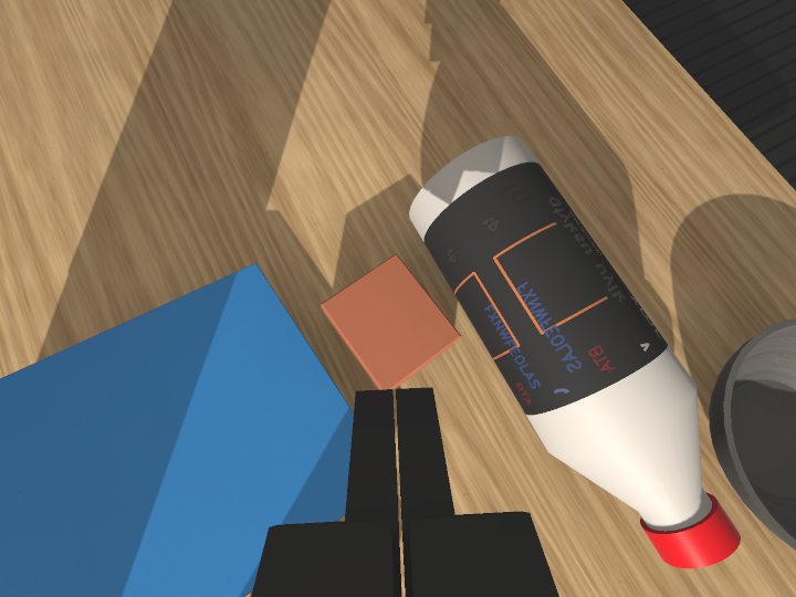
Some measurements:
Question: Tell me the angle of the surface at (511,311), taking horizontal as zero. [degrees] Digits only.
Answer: 48

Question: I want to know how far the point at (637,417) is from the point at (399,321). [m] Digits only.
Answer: 0.099

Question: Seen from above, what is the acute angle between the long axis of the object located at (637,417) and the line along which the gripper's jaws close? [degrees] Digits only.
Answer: 65

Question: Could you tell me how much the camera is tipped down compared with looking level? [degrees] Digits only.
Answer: 73

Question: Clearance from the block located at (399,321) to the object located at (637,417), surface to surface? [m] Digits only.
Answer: 0.007

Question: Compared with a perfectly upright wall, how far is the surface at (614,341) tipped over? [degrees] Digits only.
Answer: 89

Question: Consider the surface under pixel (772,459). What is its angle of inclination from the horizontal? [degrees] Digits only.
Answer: 0

